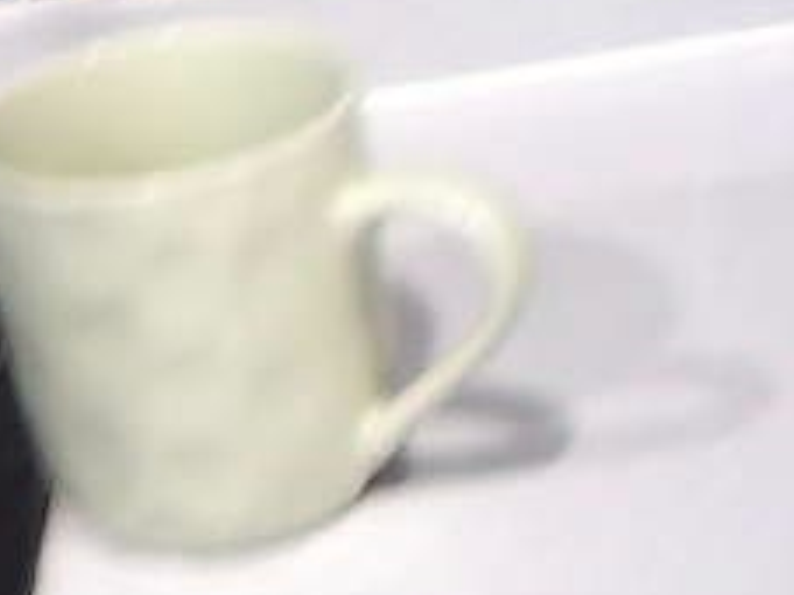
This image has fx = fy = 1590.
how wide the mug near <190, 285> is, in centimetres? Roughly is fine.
Approximately 12 centimetres.

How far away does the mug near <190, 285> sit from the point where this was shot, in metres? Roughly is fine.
0.32 metres.

